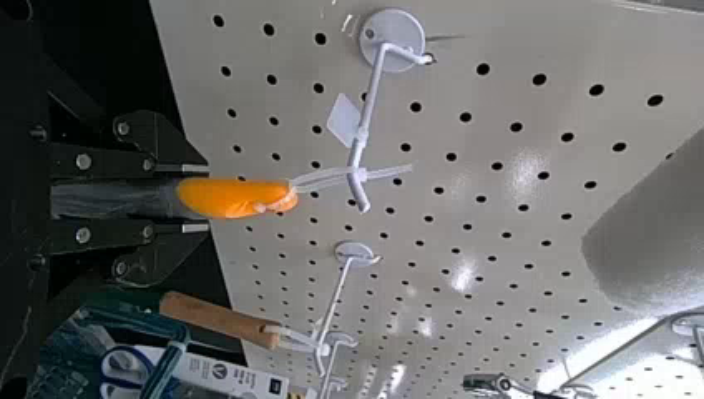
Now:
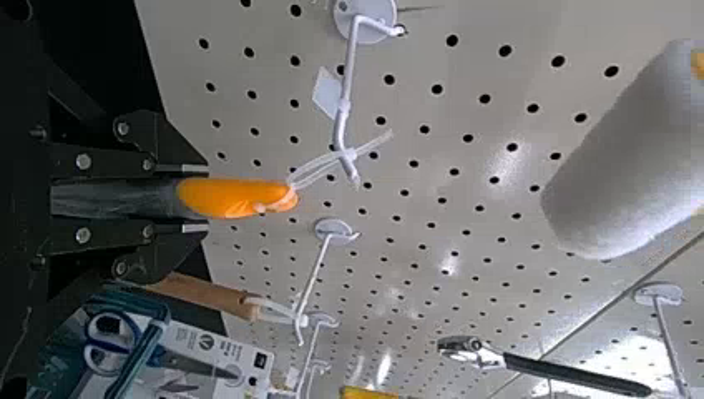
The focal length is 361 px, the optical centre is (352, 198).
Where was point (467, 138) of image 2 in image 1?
[496, 166]
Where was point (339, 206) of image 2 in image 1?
[360, 230]
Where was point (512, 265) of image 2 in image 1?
[539, 291]
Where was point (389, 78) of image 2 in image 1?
[415, 106]
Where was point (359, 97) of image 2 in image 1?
[382, 124]
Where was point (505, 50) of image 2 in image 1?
[539, 79]
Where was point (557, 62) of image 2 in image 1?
[595, 91]
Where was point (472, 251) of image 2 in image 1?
[497, 277]
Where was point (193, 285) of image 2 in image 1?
[212, 312]
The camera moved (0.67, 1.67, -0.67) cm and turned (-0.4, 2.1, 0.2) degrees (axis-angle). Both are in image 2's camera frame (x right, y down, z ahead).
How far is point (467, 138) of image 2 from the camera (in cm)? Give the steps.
In image 1: (496, 166)
Lens distortion: small
Without the rotation = (496, 166) rotated by (0.4, -2.1, -0.2) degrees = (481, 163)
Parallax in y = 163 - 138 = 25 px
Pixels from centre = 163 - 198 = -35 px
Depth = (focal length * move down - pixels from centre * move ahead) / parallax = (361 * 1.67 - (-35) * (-0.67)) / 25 = (602.87 - 23.45) / 25 = 579.42 / 25 = 23.2 cm
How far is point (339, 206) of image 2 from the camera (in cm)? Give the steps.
In image 1: (360, 230)
Lens distortion: small
Without the rotation = (360, 230) rotated by (0.4, -2.1, -0.2) degrees = (347, 227)
Parallax in y = 227 - 206 = 21 px
Pixels from centre = 227 - 198 = 29 px
Depth = (focal length * move down - pixels from centre * move ahead) / parallax = (361 * 1.67 - 29 * (-0.67)) / 21 = (602.87 - (-19.43)) / 21 = 622.3 / 21 = 29.6 cm
